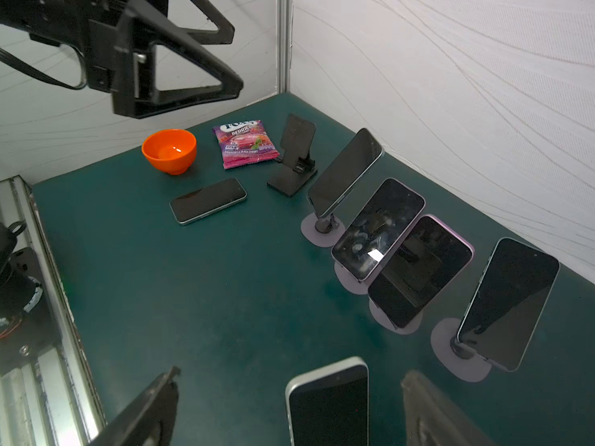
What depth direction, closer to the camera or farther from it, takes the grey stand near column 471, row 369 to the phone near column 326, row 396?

closer

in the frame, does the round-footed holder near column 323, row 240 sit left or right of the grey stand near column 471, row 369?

left

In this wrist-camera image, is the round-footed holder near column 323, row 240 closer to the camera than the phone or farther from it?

farther

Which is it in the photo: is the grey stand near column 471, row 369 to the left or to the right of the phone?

right

